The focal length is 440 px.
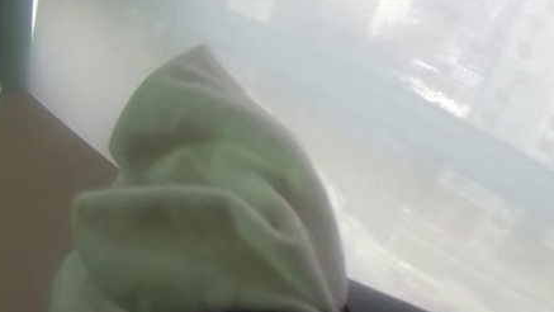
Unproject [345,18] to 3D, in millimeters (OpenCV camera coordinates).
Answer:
(95, -199, 602)

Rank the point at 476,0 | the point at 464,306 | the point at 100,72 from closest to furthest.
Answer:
the point at 476,0
the point at 464,306
the point at 100,72

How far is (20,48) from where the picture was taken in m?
1.203

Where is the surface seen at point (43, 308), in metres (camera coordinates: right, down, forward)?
(-0.273, 0.169, 0.427)

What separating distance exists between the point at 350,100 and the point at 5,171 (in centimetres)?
55.1

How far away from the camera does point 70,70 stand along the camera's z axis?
104.3 centimetres

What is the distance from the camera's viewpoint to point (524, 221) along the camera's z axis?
54.1 cm

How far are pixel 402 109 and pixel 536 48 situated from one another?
0.211 metres

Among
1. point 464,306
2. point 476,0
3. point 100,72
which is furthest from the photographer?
point 100,72

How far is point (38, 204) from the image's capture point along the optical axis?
556 millimetres

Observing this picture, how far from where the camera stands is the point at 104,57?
0.939 m

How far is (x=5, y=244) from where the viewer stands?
19.02 inches

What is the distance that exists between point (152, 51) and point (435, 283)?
0.686 meters

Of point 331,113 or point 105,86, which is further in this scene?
point 105,86

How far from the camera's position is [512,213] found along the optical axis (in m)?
0.549

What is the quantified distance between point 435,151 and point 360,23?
0.694 feet

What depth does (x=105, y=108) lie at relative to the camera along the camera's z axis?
0.993 metres

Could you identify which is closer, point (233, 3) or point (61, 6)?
point (233, 3)

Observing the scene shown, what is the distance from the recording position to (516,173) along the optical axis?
528mm

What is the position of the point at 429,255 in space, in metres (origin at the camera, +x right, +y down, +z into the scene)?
(0.239, 0.158, 0.649)

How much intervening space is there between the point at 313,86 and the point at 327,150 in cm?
10.4

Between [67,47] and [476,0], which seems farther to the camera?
[67,47]

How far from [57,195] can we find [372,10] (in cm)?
52.1
